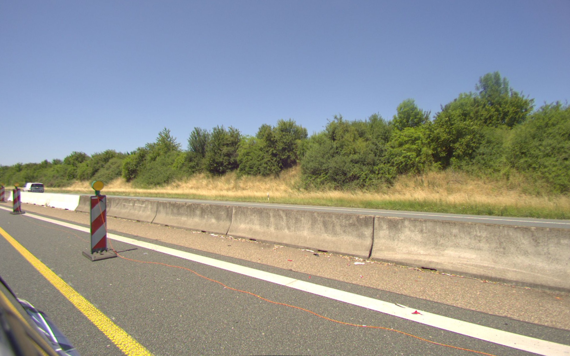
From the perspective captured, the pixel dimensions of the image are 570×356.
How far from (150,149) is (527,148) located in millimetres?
60617

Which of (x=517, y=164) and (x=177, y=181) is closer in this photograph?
(x=517, y=164)

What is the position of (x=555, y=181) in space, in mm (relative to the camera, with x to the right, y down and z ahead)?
(18658, 296, 20145)

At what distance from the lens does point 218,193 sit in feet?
131

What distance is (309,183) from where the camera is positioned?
3144 cm

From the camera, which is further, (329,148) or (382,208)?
(329,148)

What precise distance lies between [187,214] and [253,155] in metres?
32.7

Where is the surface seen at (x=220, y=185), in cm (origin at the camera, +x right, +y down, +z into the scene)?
(-846, 122, 4173)

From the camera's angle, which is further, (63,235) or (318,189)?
(318,189)

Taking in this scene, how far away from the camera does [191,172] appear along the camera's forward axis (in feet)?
166

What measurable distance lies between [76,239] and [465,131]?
28.2 meters

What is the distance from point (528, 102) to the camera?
99.2 feet

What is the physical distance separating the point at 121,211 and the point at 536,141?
27703 millimetres

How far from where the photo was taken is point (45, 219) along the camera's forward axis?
1192cm

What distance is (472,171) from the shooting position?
24220 millimetres

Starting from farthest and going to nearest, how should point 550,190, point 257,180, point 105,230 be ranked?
point 257,180 → point 550,190 → point 105,230

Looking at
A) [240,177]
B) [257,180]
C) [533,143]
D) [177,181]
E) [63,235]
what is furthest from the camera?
[177,181]

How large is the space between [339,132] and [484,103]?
628 inches

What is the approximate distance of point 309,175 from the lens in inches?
1259

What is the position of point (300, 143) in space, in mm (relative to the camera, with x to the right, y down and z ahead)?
(2504, -4186, 37787)

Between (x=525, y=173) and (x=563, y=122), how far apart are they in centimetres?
442

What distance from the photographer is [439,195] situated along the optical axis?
69.6ft

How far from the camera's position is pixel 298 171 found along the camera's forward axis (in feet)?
122
